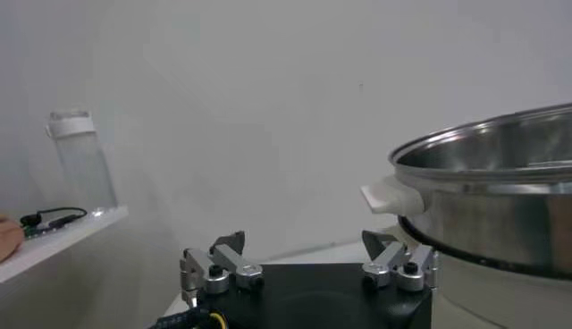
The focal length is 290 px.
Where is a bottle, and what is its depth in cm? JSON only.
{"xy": [70, 128], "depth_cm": 54.0}
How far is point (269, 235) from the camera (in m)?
0.66
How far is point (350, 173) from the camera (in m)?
0.63
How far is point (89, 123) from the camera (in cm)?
56.5
